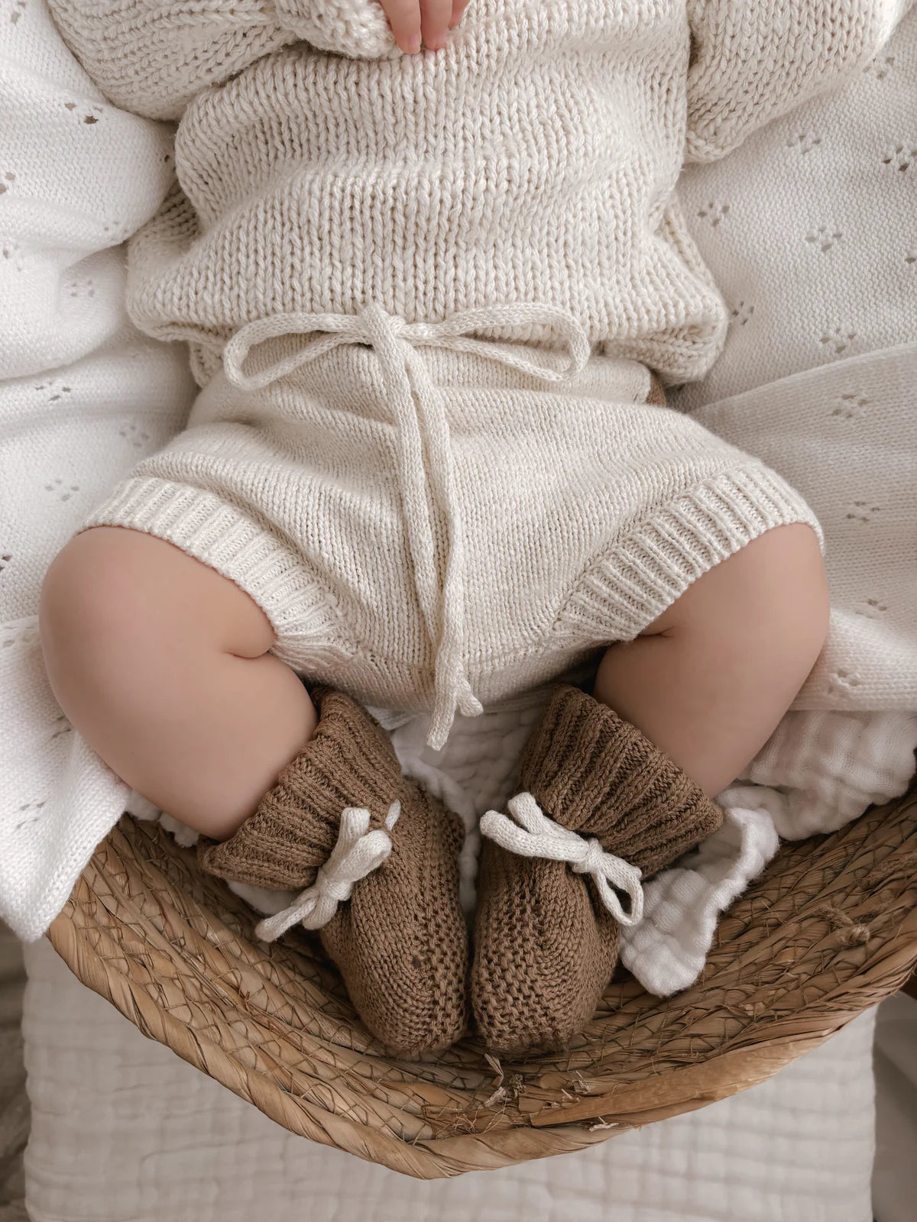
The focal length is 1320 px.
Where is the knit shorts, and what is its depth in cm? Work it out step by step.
Location: (449, 513)
Opposite edges: (95, 513), (816, 525)
Span in pixels = sqrt((816 - 95)**2 + (525 - 513)**2) = 721 px
Real span ~ 20.8 cm
Distance = focal length * real span / span in pixels = 1320 * 20.8 / 721 = 38.1 cm
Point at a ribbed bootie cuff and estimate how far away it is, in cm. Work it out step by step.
Location: (311, 800)
Opposite edges: (240, 881), (377, 722)
Span in pixels = sqrt((377 - 240)**2 + (881 - 722)**2) = 210 px
Real span ~ 6.1 cm
Distance = focal length * real span / span in pixels = 1320 * 6.1 / 210 = 38.3 cm
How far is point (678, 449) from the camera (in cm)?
38.6
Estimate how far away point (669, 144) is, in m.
0.409
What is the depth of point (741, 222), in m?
0.438
